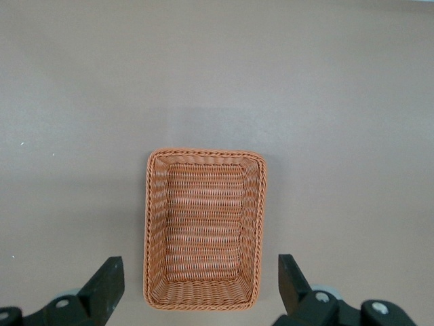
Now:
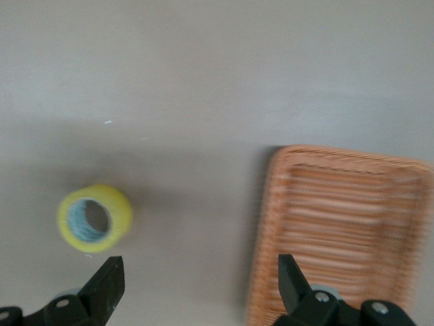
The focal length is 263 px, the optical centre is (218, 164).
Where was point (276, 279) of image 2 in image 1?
[166, 254]
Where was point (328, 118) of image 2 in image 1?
[192, 127]
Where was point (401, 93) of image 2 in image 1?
[242, 105]
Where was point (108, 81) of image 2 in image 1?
[20, 112]
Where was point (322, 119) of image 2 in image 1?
[187, 128]
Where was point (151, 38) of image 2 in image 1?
[52, 77]
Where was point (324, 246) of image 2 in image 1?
[201, 225]
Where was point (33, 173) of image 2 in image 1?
out of view
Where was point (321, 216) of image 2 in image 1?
[196, 202]
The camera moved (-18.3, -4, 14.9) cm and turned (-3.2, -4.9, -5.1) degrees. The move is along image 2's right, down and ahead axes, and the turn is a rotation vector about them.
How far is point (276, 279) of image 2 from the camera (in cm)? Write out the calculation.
Match in image 1: (166, 254)
Lens distortion: small
Corrected for the turn = (166, 254) rotated by (3.2, 4.9, 5.1) degrees = (183, 233)
Parallax in x = 183 - 276 = -93 px
Pixels from centre = 183 - 218 = -35 px
Depth = (focal length × move right - pixels from centre × move ahead) / parallax = (263 × (-18.3) - (-35) × 14.9) / (-93) = (-4812.9 - (-521.5)) / (-93) = -4291.4 / (-93) = 46.1 cm
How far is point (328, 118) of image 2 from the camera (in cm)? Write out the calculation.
Match in image 1: (192, 127)
Lens distortion: small
Corrected for the turn = (192, 127) rotated by (3.2, 4.9, 5.1) degrees = (218, 111)
Parallax in x = 218 - 328 = -110 px
Pixels from centre = 218 - 218 = 0 px
Depth = (focal length × move right - pixels from centre × move ahead) / parallax = (263 × (-18.3) - 0 × 14.9) / (-110) = (-4812.9 - 0) / (-110) = -4812.9 / (-110) = 43.8 cm
